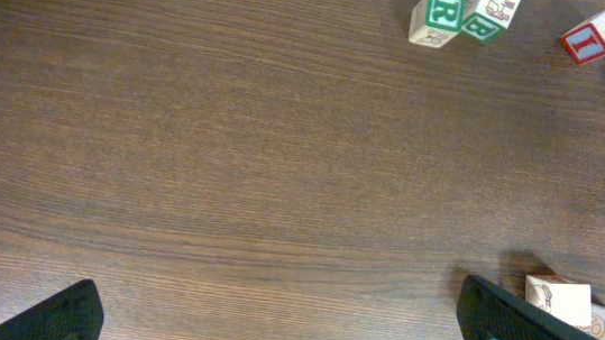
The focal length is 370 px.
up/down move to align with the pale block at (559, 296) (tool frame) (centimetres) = down 13.3
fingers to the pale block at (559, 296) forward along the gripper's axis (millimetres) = 131
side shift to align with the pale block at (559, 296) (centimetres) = right 20.9
